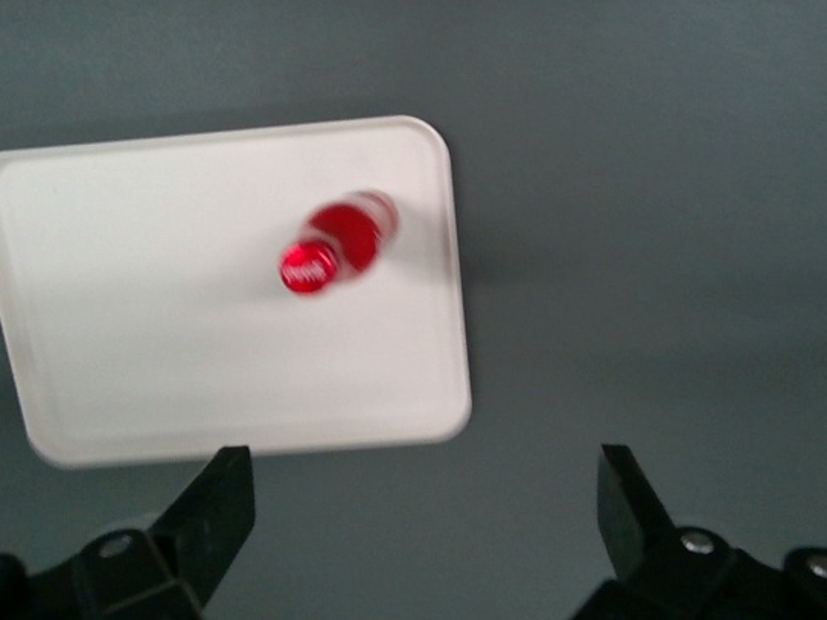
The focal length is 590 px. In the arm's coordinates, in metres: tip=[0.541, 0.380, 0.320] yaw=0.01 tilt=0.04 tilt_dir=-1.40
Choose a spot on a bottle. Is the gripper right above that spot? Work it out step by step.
Bottle: at (335, 244)
Spot straight below the gripper: (443, 254)
Offset right in the picture ≈ -0.054 m
Offset up in the picture ≈ 0.033 m
Picture right, in the arm's axes = (cos(yaw), sin(yaw)) = (cos(0.01), sin(0.01)) = (1.000, 0.010)
Picture up, in the arm's axes = (-sin(yaw), cos(yaw)) = (-0.010, 1.000)
Move = offset right · picture right + offset up · picture up = -0.054 · (1.000, 0.010) + 0.033 · (-0.010, 1.000) = (-0.054, 0.032) m
Goal = tip + move = (0.541, 0.380) + (-0.054, 0.032) = (0.487, 0.412) m
Distance to move = √((-0.054)² + 0.032²) = 0.063 m
Lined up (within 0.02 m)? 0.063 ≥ 0.02, so no
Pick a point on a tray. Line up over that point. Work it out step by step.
Tray: at (145, 316)
Spot straight below the gripper: (443, 254)
Offset right in the picture ≈ -0.247 m
Offset up in the picture ≈ -0.046 m
Picture right, in the arm's axes = (cos(yaw), sin(yaw)) = (cos(0.01), sin(0.01)) = (1.000, 0.010)
Picture up, in the arm's axes = (-sin(yaw), cos(yaw)) = (-0.010, 1.000)
Move = offset right · picture right + offset up · picture up = -0.247 · (1.000, 0.010) + (-0.046) · (-0.010, 1.000) = (-0.247, -0.048) m
Goal = tip + move = (0.541, 0.380) + (-0.247, -0.048) = (0.294, 0.332) m
Distance to move = √((-0.247)² + (-0.048)²) = 0.252 m
Lined up already (within 0.02 m)? 0.252 ≥ 0.02, so no
